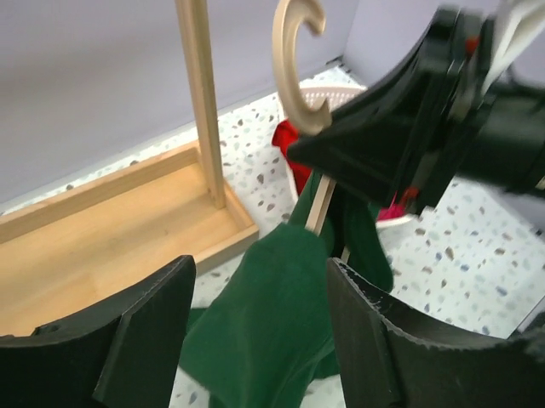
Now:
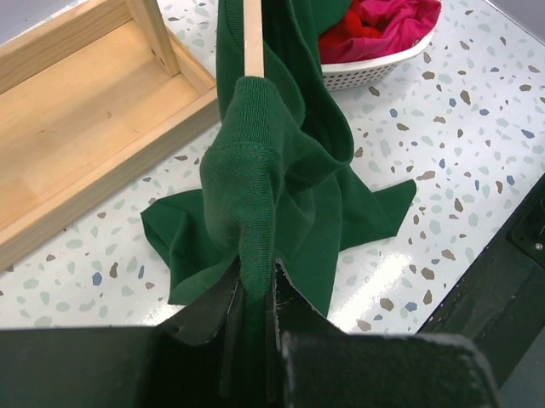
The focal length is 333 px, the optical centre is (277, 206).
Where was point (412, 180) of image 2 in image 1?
hidden
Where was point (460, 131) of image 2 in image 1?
[444, 282]
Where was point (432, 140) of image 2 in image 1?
[419, 287]
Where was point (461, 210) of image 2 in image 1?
hidden
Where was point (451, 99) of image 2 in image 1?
[438, 254]
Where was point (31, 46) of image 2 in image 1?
[123, 177]
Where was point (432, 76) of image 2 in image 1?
[423, 232]
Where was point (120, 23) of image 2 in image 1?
[187, 164]
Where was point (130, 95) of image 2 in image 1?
[185, 219]
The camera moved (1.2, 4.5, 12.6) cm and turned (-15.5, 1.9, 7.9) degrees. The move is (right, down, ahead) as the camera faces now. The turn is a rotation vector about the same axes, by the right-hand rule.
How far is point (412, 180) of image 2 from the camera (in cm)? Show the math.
Same point in image 1: hidden, so can't triangulate
Depth by eye ≈ 46.6 cm
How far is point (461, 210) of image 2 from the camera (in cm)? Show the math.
Same point in image 1: hidden, so can't triangulate
Depth by eye ≈ 46.8 cm
